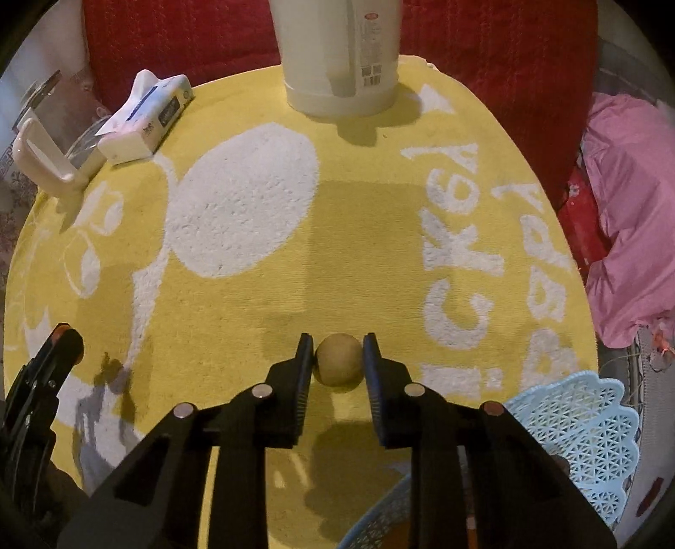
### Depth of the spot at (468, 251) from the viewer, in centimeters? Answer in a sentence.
From where the picture was taken, the spot at (468, 251) is about 16.2 centimeters away.

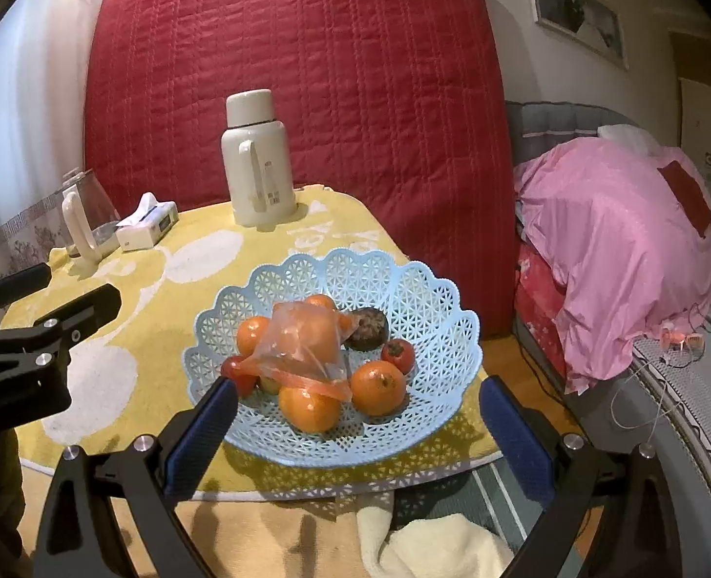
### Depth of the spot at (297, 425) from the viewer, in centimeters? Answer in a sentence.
From where the picture was taken, the spot at (297, 425) is about 17.7 centimeters away.

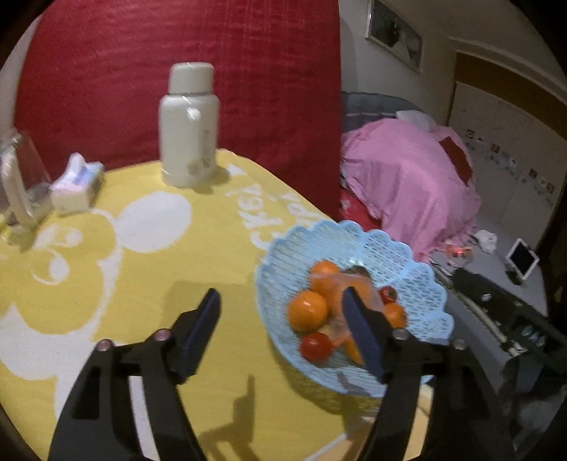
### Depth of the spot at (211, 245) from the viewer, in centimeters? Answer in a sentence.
From where the picture was taken, the spot at (211, 245) is about 28.5 centimeters away.

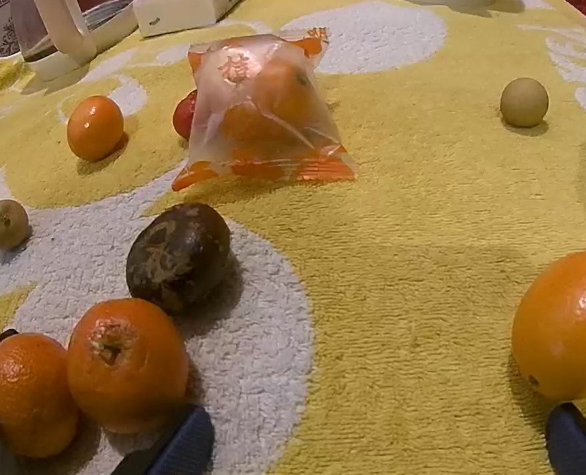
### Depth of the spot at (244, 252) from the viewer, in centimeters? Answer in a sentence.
From where the picture was taken, the spot at (244, 252) is about 15.5 centimeters away.

